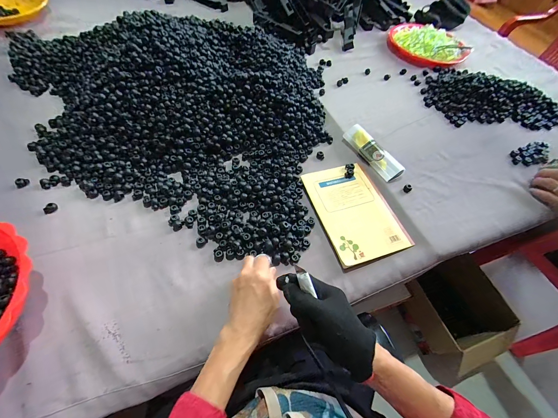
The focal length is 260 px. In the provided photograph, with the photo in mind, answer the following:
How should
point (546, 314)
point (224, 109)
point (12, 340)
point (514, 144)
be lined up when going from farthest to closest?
point (546, 314), point (514, 144), point (224, 109), point (12, 340)

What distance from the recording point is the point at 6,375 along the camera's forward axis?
0.325 m

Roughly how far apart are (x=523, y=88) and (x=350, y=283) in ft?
2.519

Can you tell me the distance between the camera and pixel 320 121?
625mm

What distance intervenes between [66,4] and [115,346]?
3.844ft

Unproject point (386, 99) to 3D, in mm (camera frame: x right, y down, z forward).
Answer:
(293, -298, 698)

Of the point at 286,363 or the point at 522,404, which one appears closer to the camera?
the point at 286,363

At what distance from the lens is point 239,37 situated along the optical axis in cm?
71.5

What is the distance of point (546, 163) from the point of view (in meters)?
0.591

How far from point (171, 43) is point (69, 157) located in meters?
0.333

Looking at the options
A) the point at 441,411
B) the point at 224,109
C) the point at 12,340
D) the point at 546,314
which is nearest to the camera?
the point at 441,411

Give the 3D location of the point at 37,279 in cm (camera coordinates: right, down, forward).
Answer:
(-36.6, 10.7, 38.9)

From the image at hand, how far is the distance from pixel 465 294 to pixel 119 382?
3.169 ft

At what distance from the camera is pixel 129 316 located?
372mm

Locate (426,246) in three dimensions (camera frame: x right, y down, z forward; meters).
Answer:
(0.264, 0.067, 0.457)

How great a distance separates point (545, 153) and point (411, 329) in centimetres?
62.5

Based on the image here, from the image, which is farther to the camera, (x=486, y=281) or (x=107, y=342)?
(x=486, y=281)

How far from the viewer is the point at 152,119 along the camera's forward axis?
0.534 m

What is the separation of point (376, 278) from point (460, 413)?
188 millimetres

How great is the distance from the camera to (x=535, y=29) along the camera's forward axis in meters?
1.532

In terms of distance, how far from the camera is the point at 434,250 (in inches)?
17.85

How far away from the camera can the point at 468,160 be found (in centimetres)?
58.7

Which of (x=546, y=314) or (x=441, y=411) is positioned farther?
(x=546, y=314)
